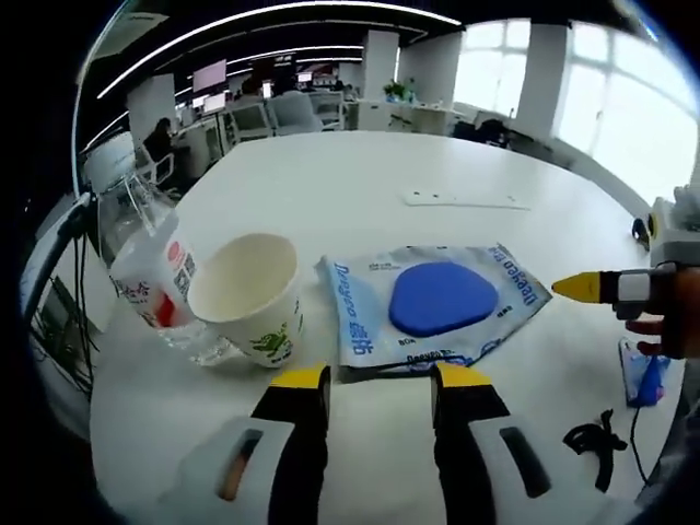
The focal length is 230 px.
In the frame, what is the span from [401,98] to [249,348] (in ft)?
11.490

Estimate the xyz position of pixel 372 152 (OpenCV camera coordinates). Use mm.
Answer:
(-1, -303, 545)

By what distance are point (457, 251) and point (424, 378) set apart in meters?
0.151

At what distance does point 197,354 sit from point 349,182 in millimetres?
359

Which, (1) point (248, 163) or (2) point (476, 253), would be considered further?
(1) point (248, 163)

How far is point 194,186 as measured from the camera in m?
0.401

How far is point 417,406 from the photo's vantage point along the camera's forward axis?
14.5cm

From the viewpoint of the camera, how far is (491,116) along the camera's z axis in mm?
2096

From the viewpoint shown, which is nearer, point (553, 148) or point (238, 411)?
point (238, 411)

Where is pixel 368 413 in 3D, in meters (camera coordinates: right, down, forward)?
(-0.003, 0.101, 0.140)

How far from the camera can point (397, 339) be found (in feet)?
0.568

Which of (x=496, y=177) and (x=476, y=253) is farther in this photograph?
(x=496, y=177)

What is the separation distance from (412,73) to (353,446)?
6438mm

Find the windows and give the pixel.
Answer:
(614,98)

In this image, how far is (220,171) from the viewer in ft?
1.515

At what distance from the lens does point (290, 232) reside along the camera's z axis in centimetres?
28.1

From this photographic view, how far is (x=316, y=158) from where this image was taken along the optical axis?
0.499 metres

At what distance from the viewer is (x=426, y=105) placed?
2.620 metres
